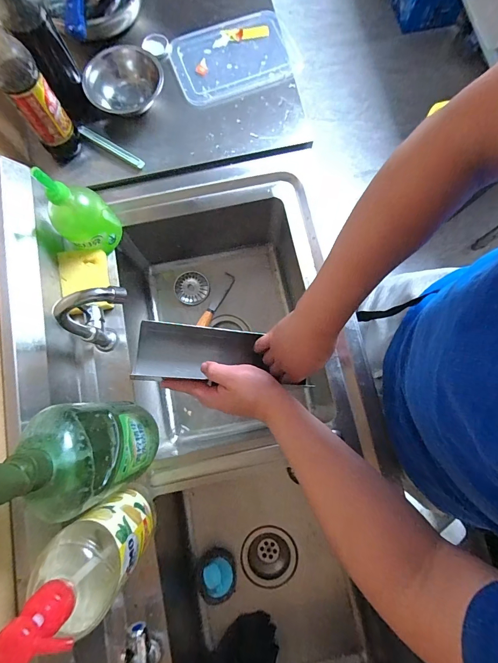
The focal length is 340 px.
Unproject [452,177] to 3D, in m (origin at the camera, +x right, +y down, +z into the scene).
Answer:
(0.163, -0.124, 0.272)

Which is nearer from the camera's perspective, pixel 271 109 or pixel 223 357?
pixel 223 357

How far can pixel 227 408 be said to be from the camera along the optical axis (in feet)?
1.421

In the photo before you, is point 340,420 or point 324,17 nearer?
point 340,420

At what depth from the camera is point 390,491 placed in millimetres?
328

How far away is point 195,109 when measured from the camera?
0.617 m

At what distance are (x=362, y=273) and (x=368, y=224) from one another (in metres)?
0.050

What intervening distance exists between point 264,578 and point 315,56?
6.440 feet

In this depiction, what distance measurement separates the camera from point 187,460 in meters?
0.516

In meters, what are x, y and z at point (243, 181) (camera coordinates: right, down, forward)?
(-0.010, -0.265, 0.598)

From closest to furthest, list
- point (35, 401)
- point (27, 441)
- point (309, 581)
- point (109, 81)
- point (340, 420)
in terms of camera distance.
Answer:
point (27, 441) < point (35, 401) < point (340, 420) < point (109, 81) < point (309, 581)

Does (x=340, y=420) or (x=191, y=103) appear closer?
(x=340, y=420)

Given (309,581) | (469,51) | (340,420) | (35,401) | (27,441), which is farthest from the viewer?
(469,51)

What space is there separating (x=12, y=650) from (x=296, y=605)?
0.573 m

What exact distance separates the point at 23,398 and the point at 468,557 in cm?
49.8

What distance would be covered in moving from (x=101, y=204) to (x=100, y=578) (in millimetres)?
491

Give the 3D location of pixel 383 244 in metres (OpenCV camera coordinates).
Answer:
(0.133, -0.086, 0.333)

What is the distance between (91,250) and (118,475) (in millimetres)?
357

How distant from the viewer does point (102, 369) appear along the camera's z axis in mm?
543

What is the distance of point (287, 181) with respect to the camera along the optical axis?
600 millimetres

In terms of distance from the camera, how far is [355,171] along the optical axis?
142.4 centimetres

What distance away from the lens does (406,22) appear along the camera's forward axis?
1.554 metres

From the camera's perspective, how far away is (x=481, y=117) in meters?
0.241
